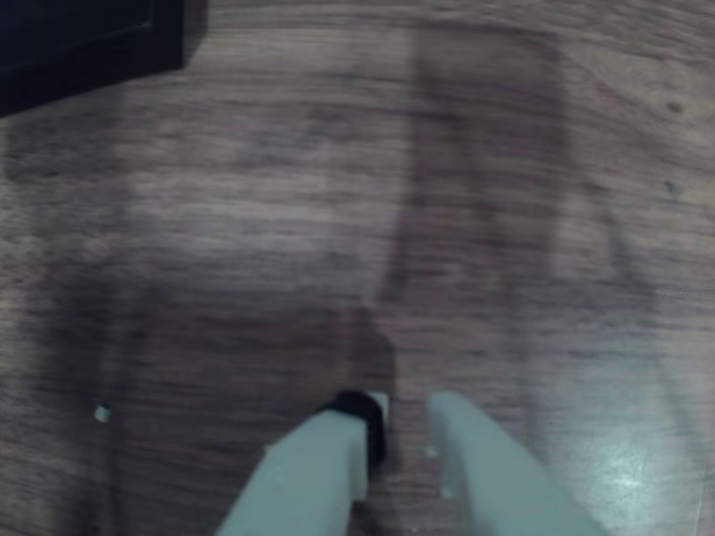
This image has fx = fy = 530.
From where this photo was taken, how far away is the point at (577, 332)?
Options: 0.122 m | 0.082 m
0.122 m
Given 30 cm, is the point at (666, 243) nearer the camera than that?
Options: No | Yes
Yes
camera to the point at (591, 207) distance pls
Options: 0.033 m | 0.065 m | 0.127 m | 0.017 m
0.127 m
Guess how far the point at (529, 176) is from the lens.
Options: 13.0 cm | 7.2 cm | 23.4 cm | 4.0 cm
13.0 cm
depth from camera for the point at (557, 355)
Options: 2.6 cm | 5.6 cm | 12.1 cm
12.1 cm
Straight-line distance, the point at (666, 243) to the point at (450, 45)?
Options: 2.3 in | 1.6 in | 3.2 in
3.2 in
